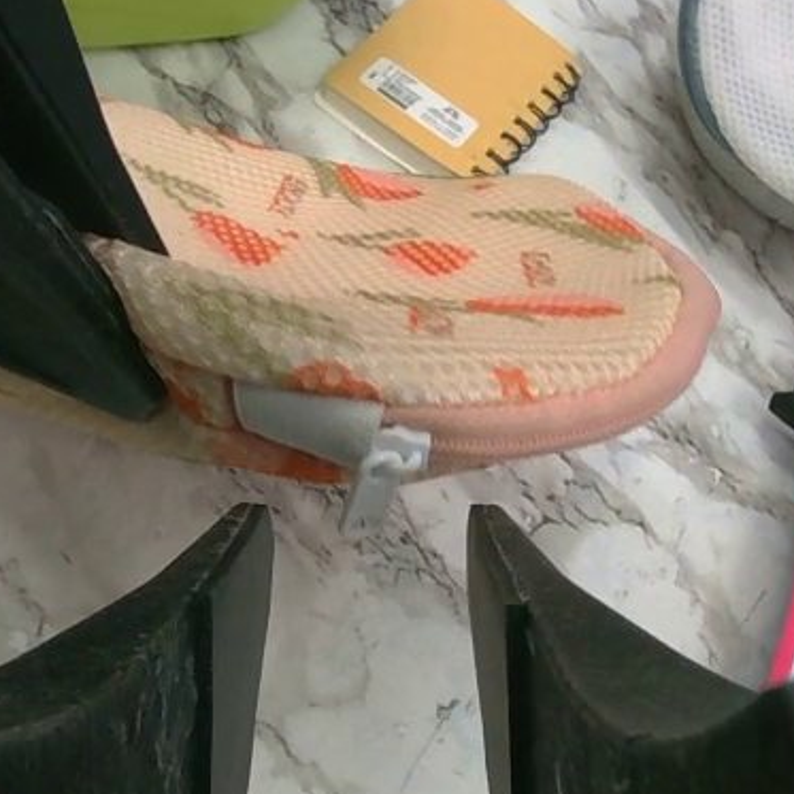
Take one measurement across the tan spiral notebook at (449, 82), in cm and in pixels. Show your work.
Real span: about 8.4 cm
Edge pixels: (378, 25), (529, 146)
Apparent span = sqrt((529 - 378)^2 + (146 - 25)^2) = 193 px
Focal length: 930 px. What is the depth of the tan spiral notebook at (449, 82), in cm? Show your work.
Depth = focal length * real span / apparent span = 930 * 8.4 / 193 = 40.5 cm
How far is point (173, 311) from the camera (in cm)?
12.9
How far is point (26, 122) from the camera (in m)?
0.121
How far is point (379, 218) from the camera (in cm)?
22.2
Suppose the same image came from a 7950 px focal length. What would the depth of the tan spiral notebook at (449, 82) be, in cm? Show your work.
Depth = focal length * real span / apparent span = 7950 * 8.4 / 193 = 346.0 cm
